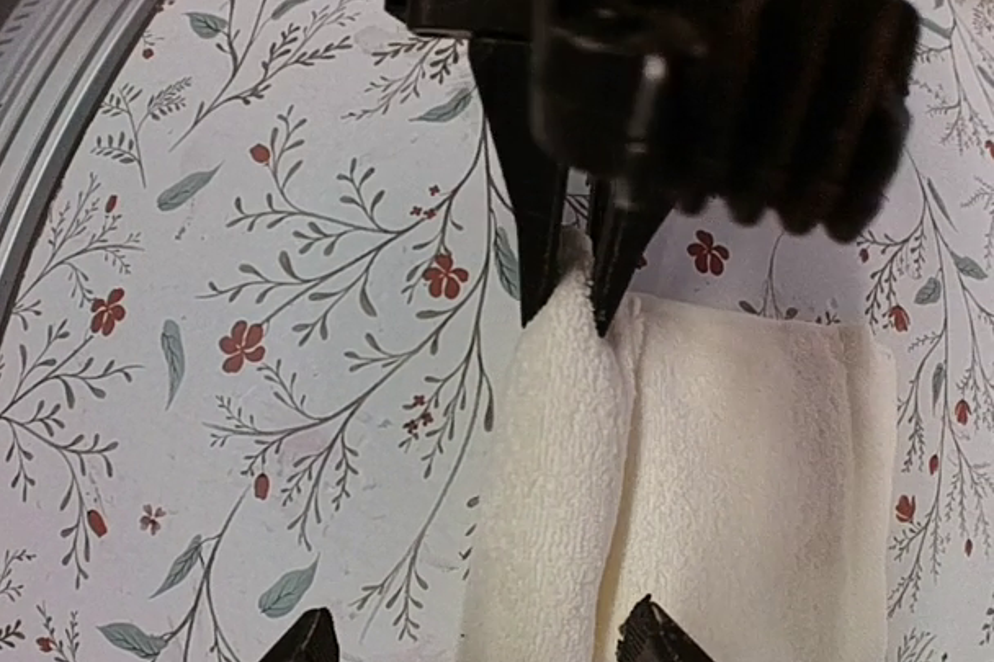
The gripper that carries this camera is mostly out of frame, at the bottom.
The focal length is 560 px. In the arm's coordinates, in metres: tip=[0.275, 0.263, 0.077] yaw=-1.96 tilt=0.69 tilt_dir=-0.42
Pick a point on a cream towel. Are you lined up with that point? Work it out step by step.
Cream towel: at (752, 468)
Spot straight below the gripper: (476, 594)
Error right in the picture ≈ 0.092 m
Error up in the picture ≈ 0.029 m
Picture right, in the arm's axes = (cos(yaw), sin(yaw)) = (cos(-1.96), sin(-1.96)) = (-0.379, -0.925)
Picture up, in the arm's axes = (-sin(yaw), cos(yaw)) = (0.925, -0.379)
Move = error right × picture right + error up × picture up = 0.092 × (-0.379, -0.925) + 0.029 × (0.925, -0.379) = (-0.008, -0.096) m
Target = tip + move = (0.275, 0.263) + (-0.008, -0.096) = (0.267, 0.167) m
Distance to move = √((-0.008)² + (-0.096)²) = 0.096 m
Lined up (within 0.02 m)? 0.096 ≥ 0.02, so no
